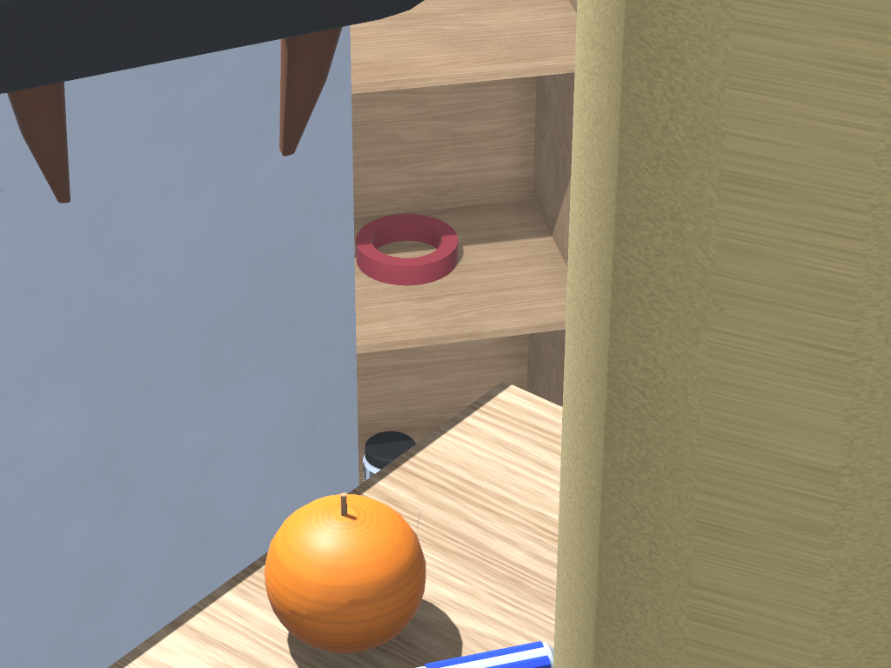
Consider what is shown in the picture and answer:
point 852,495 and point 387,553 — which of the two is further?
point 387,553

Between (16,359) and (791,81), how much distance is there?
2.471 ft

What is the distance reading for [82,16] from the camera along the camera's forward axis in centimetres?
59.5

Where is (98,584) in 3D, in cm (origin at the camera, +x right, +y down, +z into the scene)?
(-16.5, 11.9, 108.5)

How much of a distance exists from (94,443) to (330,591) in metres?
0.188

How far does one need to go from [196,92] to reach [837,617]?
745 mm

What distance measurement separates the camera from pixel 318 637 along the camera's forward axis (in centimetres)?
91.8

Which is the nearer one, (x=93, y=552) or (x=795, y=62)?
(x=795, y=62)

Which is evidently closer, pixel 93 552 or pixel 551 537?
pixel 551 537

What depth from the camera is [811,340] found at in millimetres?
282

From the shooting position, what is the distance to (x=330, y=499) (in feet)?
3.060

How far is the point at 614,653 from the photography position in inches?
12.97

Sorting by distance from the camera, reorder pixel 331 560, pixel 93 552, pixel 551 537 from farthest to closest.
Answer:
pixel 93 552 → pixel 551 537 → pixel 331 560

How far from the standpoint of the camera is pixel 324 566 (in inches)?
35.70

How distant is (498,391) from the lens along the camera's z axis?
43.43 inches

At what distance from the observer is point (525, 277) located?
2.412m

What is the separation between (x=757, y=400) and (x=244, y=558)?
0.903 metres

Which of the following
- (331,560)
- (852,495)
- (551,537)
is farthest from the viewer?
(551,537)

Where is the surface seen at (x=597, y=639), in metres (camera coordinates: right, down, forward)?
(0.022, 0.044, 0.331)

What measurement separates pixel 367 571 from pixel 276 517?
0.932 feet

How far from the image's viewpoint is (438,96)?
2.455 m

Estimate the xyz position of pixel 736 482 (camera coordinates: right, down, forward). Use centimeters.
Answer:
(3.8, 1.9, 29.8)

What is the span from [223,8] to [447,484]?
46.1cm
